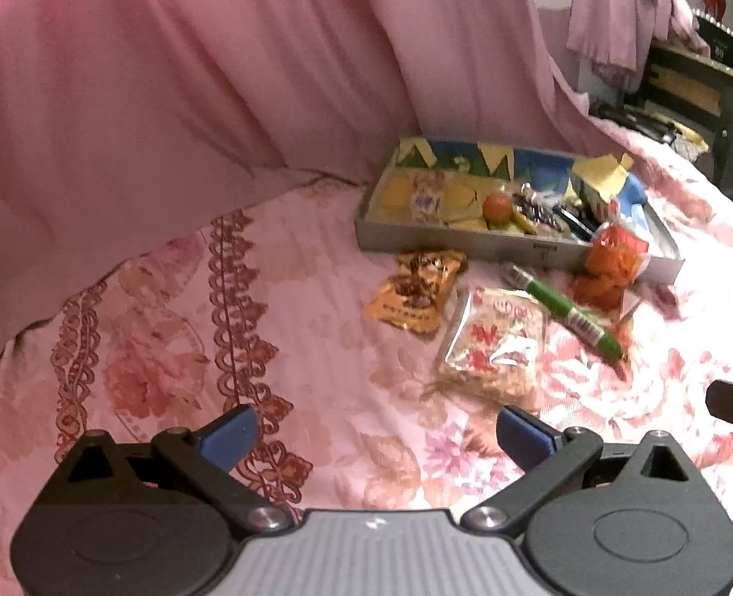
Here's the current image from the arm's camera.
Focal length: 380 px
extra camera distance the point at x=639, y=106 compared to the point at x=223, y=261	34.6 cm.
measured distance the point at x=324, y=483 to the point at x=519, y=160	48.7 cm.
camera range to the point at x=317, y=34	42.5 cm.
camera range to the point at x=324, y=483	20.0 cm.
